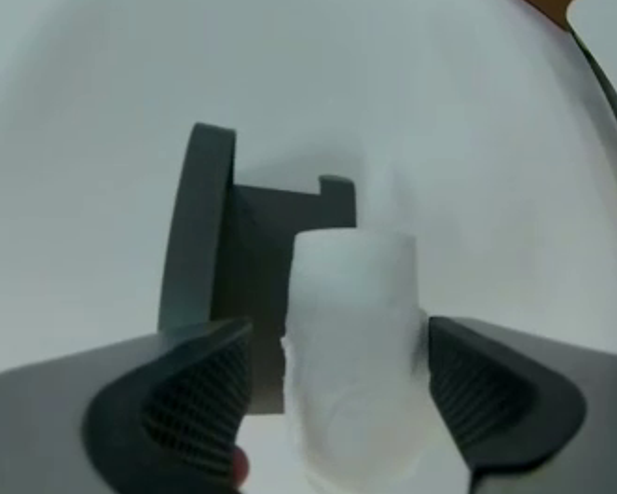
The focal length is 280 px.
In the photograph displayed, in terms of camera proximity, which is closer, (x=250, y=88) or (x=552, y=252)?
(x=250, y=88)

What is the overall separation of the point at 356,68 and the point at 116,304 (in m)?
0.298

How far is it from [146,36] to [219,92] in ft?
0.320

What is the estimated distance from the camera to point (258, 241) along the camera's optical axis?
20.2cm

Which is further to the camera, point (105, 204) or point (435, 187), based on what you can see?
point (435, 187)

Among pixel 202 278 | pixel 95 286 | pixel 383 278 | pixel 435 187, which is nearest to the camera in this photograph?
pixel 383 278

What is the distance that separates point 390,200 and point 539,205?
9.59 inches

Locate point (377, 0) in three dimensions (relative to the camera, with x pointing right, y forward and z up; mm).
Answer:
(86, 273, 324)

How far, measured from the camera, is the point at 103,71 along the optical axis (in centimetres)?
18.4

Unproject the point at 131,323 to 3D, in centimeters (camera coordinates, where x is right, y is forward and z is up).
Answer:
(-11.8, 17.8, -5.5)

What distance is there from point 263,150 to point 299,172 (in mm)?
34

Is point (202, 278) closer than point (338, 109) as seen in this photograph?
Yes

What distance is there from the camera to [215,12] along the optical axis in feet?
0.706

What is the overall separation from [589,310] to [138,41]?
0.653 m

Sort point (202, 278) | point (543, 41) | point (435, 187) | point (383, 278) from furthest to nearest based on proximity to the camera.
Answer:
point (543, 41), point (435, 187), point (202, 278), point (383, 278)

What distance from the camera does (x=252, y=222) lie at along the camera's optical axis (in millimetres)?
203

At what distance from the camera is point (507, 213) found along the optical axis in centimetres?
28.0

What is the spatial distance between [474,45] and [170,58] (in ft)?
1.396

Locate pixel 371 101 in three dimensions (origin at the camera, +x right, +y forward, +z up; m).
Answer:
(0.062, 0.248, 0.144)

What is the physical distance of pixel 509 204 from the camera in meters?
0.283

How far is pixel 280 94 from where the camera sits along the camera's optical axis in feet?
0.733

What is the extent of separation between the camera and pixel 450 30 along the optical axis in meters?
0.303

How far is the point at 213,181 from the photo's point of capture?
0.120 metres
